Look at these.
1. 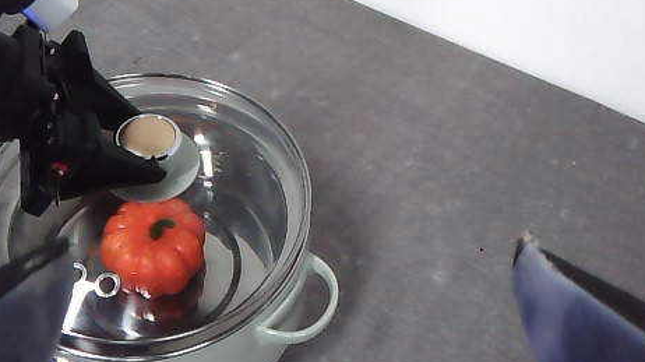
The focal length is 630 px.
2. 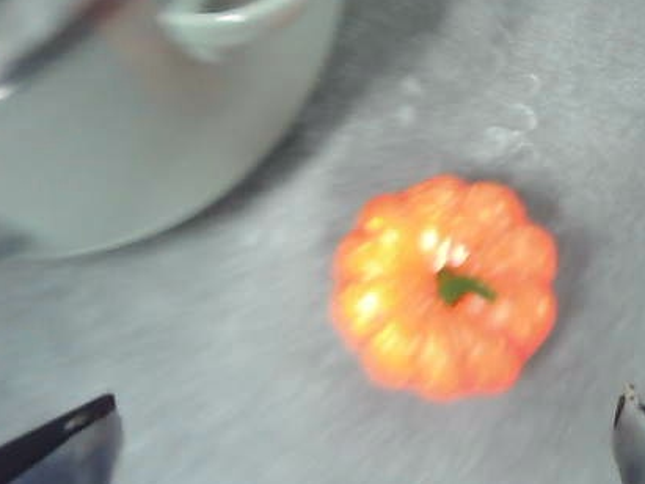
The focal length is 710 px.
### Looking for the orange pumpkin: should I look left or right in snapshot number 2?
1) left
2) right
2

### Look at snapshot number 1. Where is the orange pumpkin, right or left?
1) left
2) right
1

